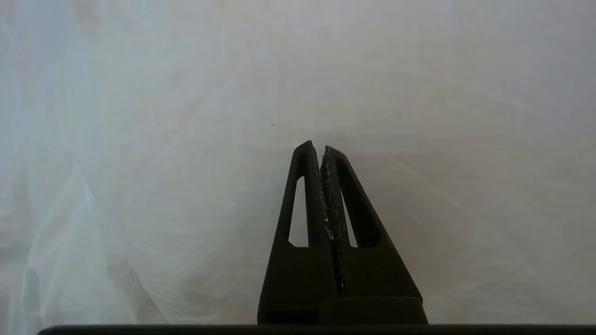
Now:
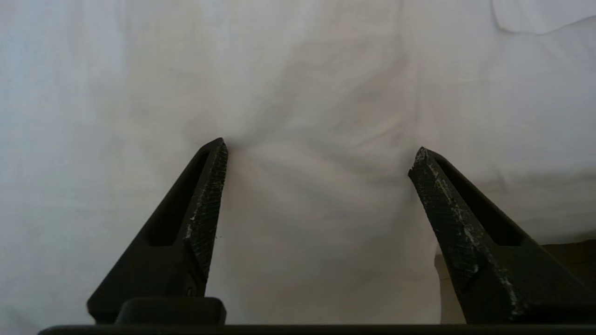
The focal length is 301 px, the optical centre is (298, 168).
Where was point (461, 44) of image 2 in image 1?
out of view
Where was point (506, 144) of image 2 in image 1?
out of view
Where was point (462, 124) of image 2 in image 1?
out of view
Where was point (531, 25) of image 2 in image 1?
out of view
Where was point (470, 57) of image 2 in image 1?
out of view
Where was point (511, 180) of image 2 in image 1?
out of view
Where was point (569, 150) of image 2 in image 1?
out of view
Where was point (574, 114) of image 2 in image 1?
out of view
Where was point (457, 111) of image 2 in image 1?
out of view
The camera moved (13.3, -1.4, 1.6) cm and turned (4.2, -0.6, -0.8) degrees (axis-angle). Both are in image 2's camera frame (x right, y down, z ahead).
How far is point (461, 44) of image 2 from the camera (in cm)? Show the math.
Match in image 1: out of view, so can't triangulate
Depth by eye ≈ 17.8 cm
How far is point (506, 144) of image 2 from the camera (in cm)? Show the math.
Match in image 1: out of view, so can't triangulate
Depth by eye ≈ 17.4 cm
